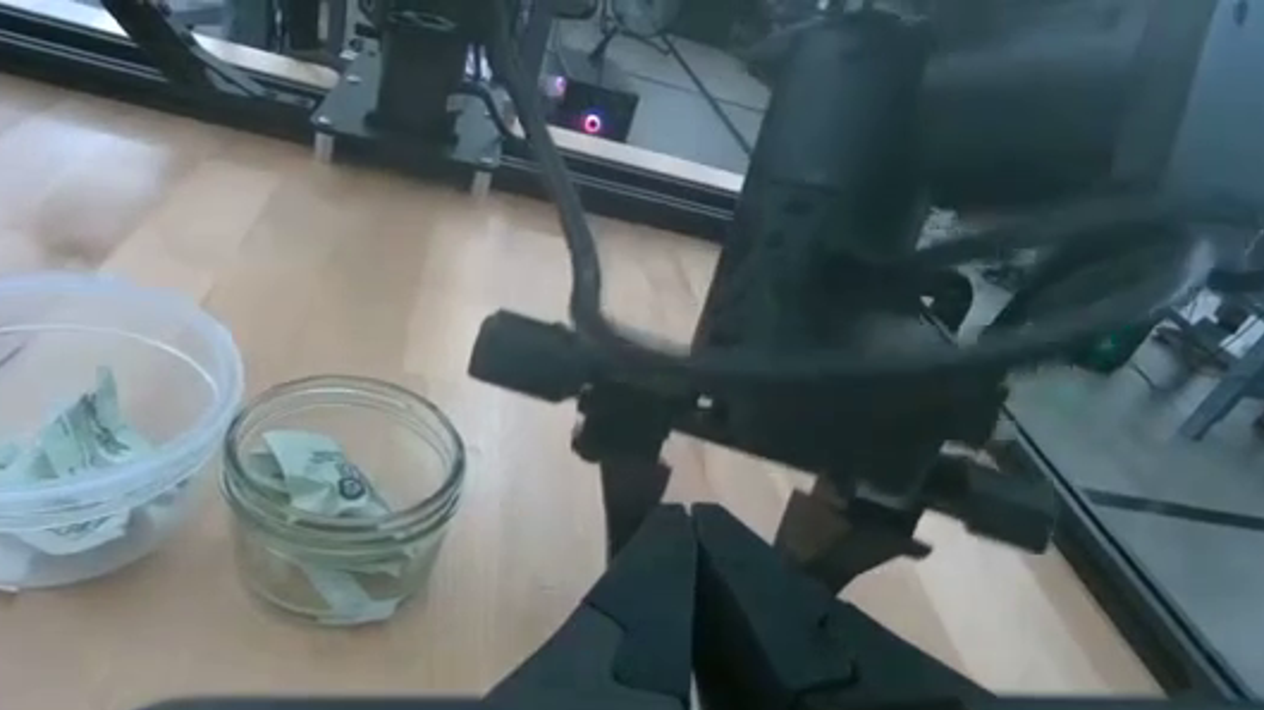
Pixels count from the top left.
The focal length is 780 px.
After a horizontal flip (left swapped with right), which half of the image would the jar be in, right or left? Right.
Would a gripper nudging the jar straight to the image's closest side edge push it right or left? Left.
